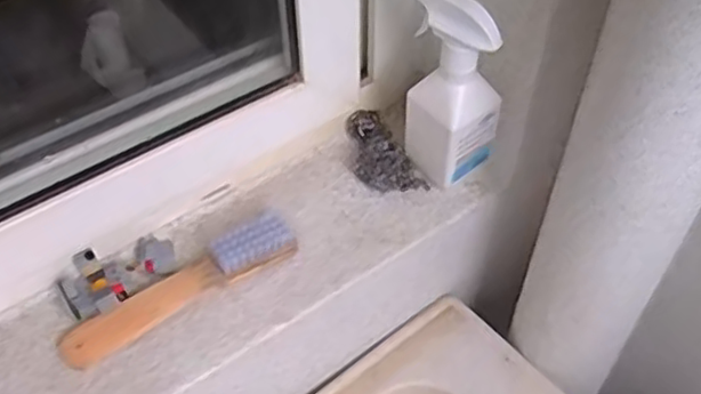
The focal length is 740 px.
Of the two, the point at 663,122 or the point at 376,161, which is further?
the point at 376,161

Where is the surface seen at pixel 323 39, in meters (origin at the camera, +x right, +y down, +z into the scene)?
(-0.022, -0.133, 0.629)

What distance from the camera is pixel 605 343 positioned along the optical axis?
2.297ft

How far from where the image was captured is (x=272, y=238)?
2.057 ft

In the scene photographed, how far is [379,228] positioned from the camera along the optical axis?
0.67m

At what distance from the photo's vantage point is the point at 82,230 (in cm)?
58.8

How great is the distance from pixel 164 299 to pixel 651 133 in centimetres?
39.2

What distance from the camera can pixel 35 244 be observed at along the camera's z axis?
0.57 metres

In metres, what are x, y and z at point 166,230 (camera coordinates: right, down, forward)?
(-0.163, 0.030, 0.661)

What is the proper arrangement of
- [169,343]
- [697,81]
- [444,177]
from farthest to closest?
[444,177]
[169,343]
[697,81]

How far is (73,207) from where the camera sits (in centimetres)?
56.6

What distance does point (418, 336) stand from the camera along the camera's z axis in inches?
29.64

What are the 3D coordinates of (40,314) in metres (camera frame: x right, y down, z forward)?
(-0.251, 0.095, 0.605)

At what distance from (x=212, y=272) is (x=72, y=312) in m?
0.12

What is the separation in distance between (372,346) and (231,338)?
19.2cm

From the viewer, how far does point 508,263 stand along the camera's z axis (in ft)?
2.67

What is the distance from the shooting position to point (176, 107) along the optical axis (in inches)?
24.54

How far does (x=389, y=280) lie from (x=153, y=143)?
243mm

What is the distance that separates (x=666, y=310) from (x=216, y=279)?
443mm

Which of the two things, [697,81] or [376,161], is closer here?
[697,81]

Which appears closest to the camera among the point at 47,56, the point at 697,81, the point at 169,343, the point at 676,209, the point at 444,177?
the point at 697,81

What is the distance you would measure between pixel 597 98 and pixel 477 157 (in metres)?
0.19

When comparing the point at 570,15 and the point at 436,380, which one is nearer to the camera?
the point at 570,15
